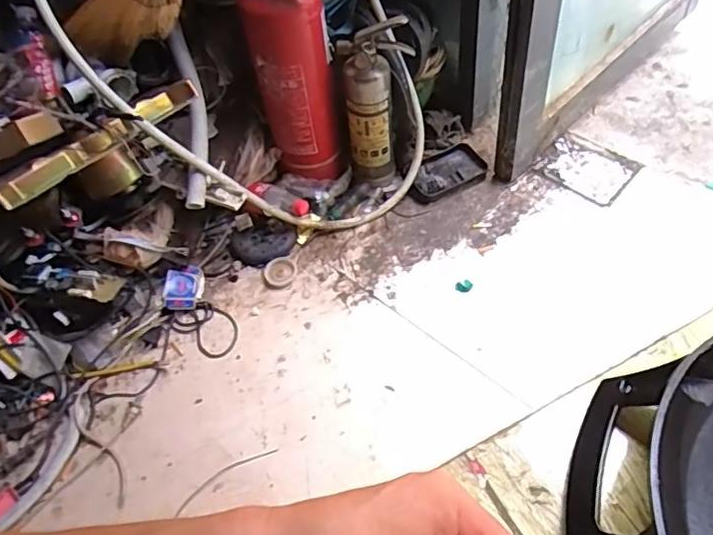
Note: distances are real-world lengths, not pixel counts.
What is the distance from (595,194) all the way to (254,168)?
71.7 centimetres

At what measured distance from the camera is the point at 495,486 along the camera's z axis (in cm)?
40.6

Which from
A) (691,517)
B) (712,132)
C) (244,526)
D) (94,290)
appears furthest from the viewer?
(712,132)

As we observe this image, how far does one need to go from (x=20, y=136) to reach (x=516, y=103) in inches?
33.59

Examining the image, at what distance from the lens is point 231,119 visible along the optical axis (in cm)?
114.8

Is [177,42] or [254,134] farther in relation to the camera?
[254,134]

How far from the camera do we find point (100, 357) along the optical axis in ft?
3.416

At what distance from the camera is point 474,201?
1.207 meters

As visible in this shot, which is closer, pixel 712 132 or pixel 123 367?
pixel 123 367

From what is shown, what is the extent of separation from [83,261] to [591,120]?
119.2cm

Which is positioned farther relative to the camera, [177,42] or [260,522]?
[177,42]

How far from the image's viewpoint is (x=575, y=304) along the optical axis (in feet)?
3.442

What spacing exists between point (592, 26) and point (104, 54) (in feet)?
3.194

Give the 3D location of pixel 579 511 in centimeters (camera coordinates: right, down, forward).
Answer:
(14.4, 15.7, 37.4)

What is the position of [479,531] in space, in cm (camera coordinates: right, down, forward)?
(5.6, 11.9, 26.5)

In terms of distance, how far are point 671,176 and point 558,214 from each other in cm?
30.4

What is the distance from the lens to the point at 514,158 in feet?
3.870

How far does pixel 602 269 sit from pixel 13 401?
42.09 inches

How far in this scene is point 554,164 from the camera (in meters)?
1.259

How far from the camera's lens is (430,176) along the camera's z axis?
47.53 inches

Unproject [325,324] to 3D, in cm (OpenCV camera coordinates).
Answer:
(-5.6, 10.3, 106.3)

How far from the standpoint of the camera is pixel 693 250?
1106 millimetres

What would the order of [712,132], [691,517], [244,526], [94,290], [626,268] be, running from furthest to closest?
1. [712,132]
2. [626,268]
3. [94,290]
4. [691,517]
5. [244,526]
